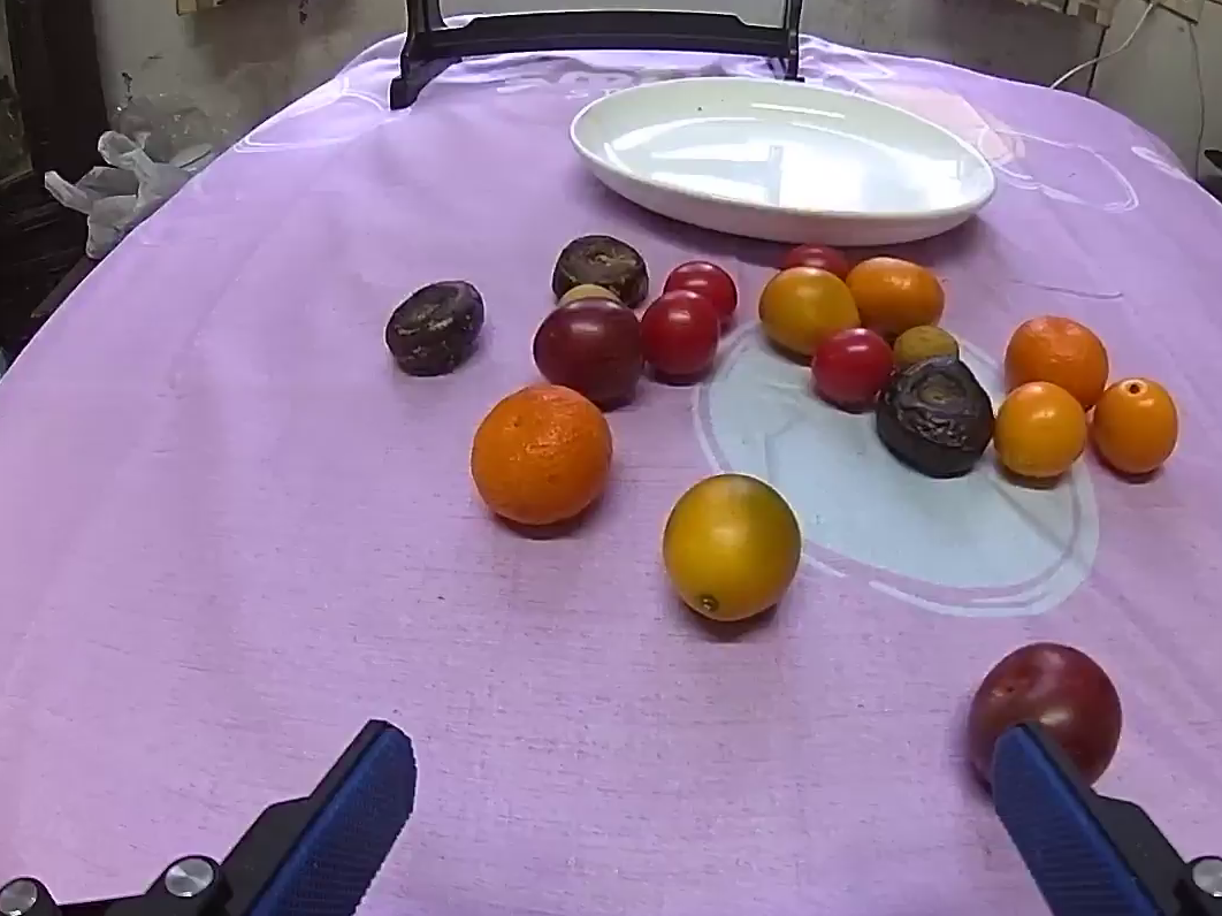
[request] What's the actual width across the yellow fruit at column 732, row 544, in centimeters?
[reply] roughly 3.7cm
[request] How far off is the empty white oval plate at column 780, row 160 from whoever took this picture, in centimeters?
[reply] roughly 40.8cm
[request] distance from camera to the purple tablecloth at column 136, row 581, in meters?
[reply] roughly 0.188m
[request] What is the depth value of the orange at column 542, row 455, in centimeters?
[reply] roughly 20.0cm
